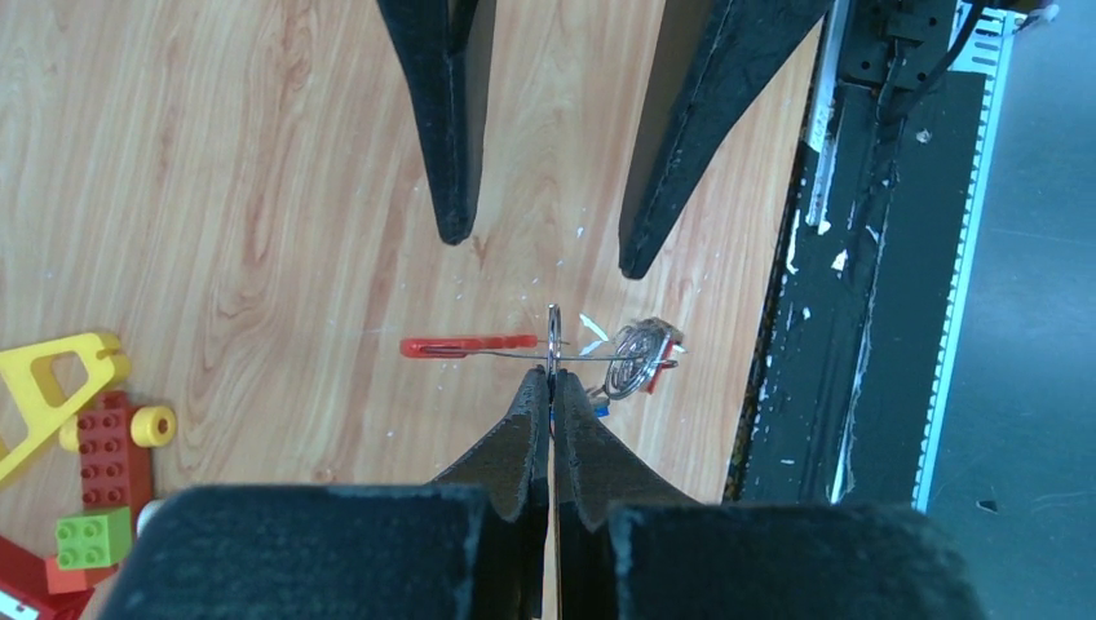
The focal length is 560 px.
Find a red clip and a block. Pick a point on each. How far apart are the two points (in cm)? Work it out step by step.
Red clip: pixel (416, 348), depth: about 39.2 cm
Block: pixel (97, 530), depth: about 34.2 cm
Offset in the image plane: about 21.6 cm
Depth offset = 39.2 - 34.2 = 5.0 cm
Total distance = sqrt(offset in the image plane^2 + depth offset^2) = sqrt(21.6^2 + 5.0^2) = 22.2 cm
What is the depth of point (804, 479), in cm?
38.9
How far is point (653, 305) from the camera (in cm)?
39.3
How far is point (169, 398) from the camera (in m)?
0.393
